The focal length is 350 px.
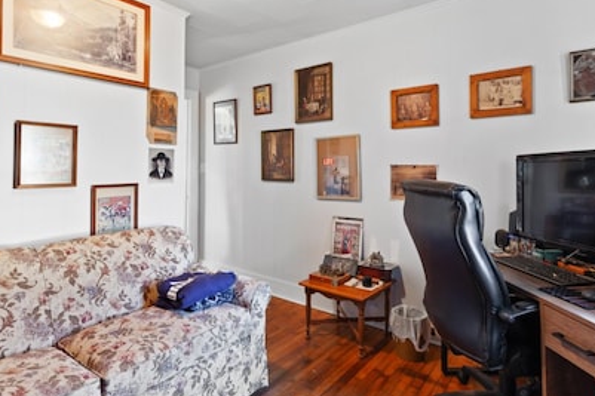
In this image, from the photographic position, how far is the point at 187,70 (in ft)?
13.2

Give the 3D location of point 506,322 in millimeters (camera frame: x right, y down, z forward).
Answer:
(867, 505, 1515)

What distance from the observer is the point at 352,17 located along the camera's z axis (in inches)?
108

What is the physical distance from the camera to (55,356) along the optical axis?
1590 millimetres

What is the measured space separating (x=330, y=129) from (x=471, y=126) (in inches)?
45.8

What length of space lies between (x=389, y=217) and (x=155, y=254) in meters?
1.77

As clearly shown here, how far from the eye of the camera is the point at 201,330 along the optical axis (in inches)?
70.4

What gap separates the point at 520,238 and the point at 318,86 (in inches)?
77.9

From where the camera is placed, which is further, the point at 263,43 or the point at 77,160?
the point at 263,43

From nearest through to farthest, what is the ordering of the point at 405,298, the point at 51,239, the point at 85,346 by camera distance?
the point at 85,346, the point at 51,239, the point at 405,298

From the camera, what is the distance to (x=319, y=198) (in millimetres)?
3246

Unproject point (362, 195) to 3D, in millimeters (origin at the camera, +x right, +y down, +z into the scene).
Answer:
(555, -44, 2991)

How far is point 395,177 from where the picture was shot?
9.19ft

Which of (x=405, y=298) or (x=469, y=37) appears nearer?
(x=469, y=37)

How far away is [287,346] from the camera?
270 centimetres

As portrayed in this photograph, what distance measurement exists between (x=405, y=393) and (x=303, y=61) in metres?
2.71

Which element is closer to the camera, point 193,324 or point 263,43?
point 193,324

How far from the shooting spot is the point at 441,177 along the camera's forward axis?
2.57m

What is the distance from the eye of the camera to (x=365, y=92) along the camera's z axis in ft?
9.48

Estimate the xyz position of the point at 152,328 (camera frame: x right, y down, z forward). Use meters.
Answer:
(-0.71, 0.62, 1.78)

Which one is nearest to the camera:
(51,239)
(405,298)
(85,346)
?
(85,346)

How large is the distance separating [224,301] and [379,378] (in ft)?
3.55

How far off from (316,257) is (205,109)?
2.20 metres
